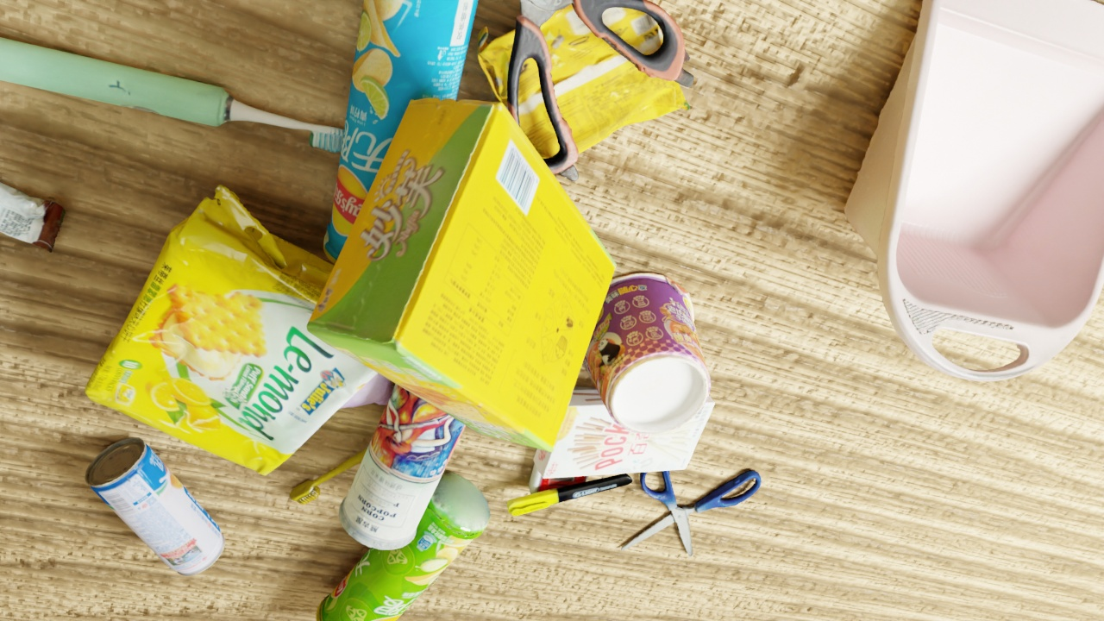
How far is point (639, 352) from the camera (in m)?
0.604
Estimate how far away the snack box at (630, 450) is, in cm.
72.5
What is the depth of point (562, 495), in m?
0.757
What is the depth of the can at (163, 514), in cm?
69.9
